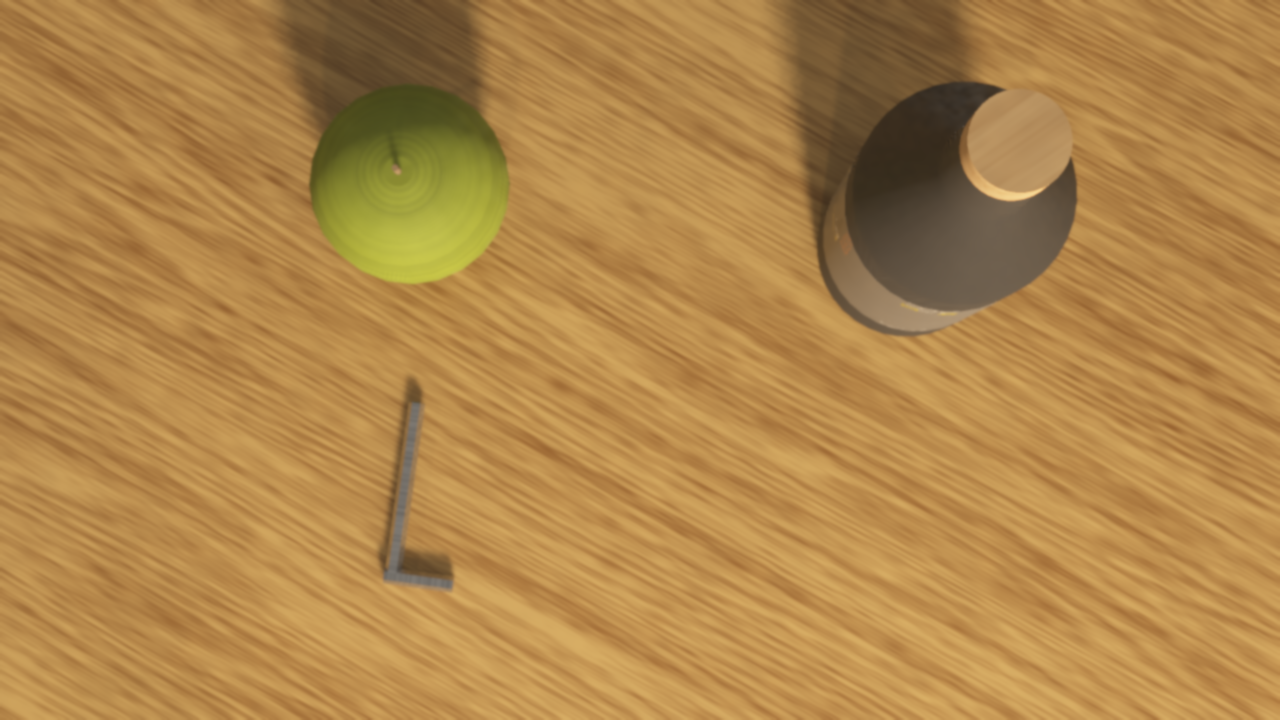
less depth (point <365, 212> vs the bottle at pixel <949, 207>)	The bottle at pixel <949, 207>.
the hex key at pixel <403, 513> depth estimate	906mm.
sensor-to-point <370, 201> distance	846mm.
distance from camera to point <1051, 612>	906mm.
depth order point <856, 125> vs point <1005, 285> - farther	Point <856, 125>.
range to point <594, 463>	912mm.
point <356, 191> depth from viewpoint	847mm.
